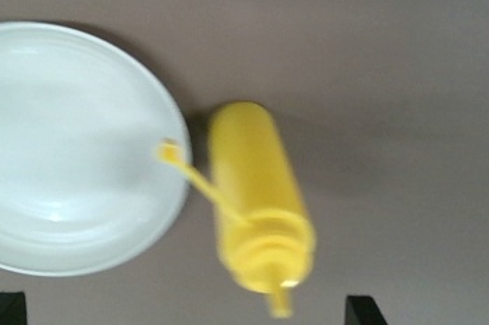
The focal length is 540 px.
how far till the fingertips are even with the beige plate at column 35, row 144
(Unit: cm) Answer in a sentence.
The forward offset of the beige plate at column 35, row 144 from the gripper's fingertips along the approach axis is 23.1 cm.
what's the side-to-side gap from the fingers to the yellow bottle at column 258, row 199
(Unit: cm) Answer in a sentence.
Compared with the fingertips, the yellow bottle at column 258, row 199 sits off to the side by 2.9 cm to the right.
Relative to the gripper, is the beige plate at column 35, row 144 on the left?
yes
